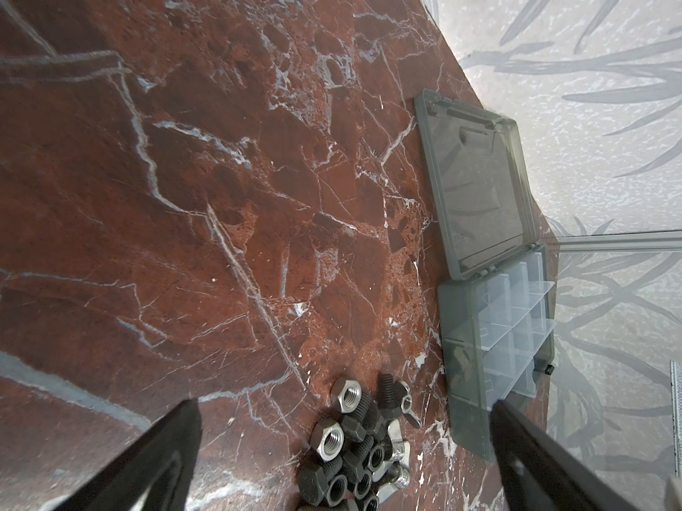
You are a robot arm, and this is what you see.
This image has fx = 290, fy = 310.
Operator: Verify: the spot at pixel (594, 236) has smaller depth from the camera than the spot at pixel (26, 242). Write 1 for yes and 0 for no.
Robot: 0
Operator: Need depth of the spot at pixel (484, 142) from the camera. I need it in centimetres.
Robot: 43 centimetres.
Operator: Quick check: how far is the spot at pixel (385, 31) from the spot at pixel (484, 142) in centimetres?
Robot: 23 centimetres.
